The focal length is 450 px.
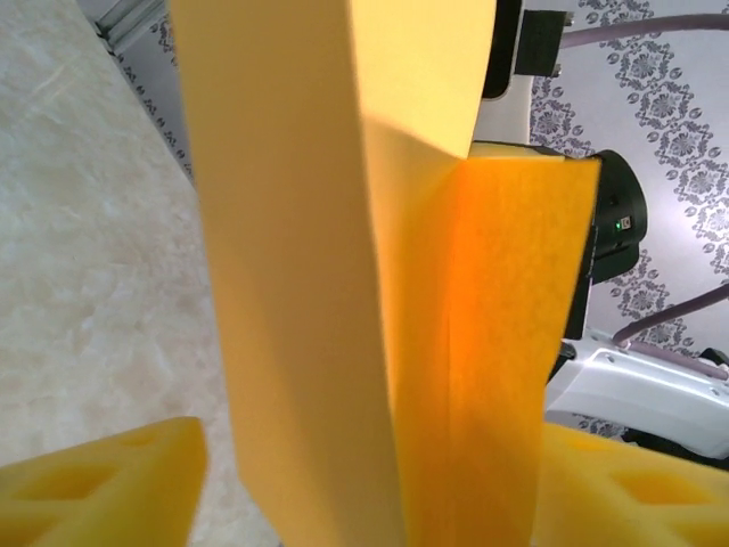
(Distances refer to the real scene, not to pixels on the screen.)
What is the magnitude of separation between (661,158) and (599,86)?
5.01 inches

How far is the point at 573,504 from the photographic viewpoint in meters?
0.07

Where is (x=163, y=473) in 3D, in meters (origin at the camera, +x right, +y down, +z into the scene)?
(-0.033, 0.033, 0.075)

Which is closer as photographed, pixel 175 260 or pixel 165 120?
pixel 175 260

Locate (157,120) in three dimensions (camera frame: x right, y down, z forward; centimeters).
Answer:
(-32.8, -25.8, 73.1)

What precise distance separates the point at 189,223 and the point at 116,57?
343 mm

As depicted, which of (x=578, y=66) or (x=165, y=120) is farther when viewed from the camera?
(x=165, y=120)

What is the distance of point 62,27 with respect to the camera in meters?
0.56

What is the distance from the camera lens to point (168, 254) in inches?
20.27

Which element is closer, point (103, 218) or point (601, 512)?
point (601, 512)

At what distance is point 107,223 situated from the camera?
0.45 m

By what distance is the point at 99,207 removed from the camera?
1.495ft

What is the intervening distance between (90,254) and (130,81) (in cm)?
41.9

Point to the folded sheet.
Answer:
(342, 262)

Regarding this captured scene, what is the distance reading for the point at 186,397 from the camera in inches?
16.95

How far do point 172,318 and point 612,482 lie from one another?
1.529 ft

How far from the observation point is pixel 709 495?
0.205 ft

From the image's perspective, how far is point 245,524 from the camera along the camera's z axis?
0.41 meters
